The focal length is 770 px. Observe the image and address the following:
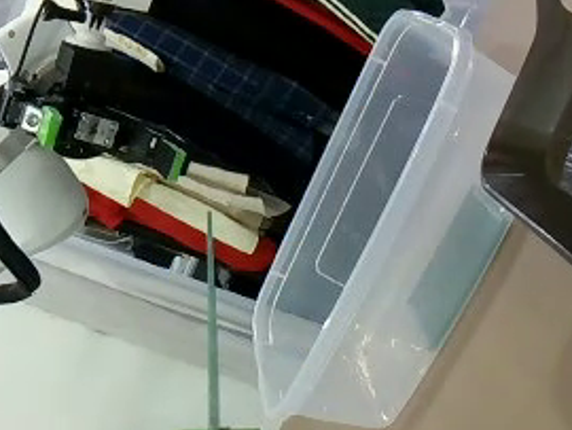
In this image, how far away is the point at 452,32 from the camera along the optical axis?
1.693 feet

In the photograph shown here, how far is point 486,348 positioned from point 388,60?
11.30 inches

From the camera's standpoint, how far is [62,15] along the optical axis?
24.10 inches

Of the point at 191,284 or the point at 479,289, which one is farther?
the point at 191,284

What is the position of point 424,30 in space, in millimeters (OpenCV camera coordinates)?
(116, -152, 615)

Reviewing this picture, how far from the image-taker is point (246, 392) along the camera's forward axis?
1.882 m

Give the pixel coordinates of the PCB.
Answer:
[212,333]

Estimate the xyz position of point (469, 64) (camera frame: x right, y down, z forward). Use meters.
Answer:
(0.121, -0.099, 0.487)

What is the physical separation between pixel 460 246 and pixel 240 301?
1.764 metres

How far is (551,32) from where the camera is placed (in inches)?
15.47

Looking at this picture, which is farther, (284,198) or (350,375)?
(284,198)

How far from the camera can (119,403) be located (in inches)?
72.21

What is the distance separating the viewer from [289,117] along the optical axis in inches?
68.42

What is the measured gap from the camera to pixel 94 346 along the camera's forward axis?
177.4 cm

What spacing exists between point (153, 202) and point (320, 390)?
1.356m

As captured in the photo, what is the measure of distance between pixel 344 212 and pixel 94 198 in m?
1.290

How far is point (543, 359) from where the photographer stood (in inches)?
17.87

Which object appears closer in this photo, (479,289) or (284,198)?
(479,289)
